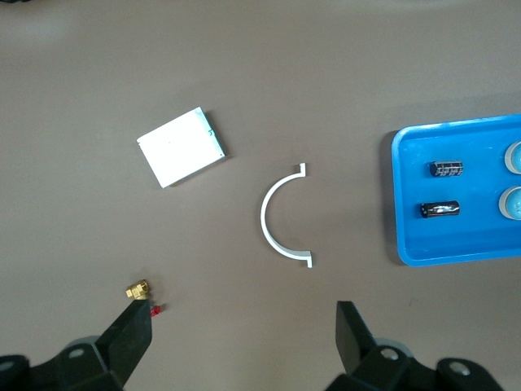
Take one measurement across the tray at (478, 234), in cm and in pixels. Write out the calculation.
Physical size ≈ 26.2 cm
Edges: (455, 121), (464, 261)
Apparent size = √((464 − 455)² + (261 − 121)²) = 140 px
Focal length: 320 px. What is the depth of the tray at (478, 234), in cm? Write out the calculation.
Depth = focal length × physical size ÷ apparent size = 320 × 26.2 ÷ 140 = 59.9 cm
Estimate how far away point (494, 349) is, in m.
0.65
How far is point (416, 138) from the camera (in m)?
0.60
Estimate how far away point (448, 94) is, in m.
0.59
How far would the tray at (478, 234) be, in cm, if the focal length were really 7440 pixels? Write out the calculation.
Depth = focal length × physical size ÷ apparent size = 7440 × 26.2 ÷ 140 = 1392.3 cm
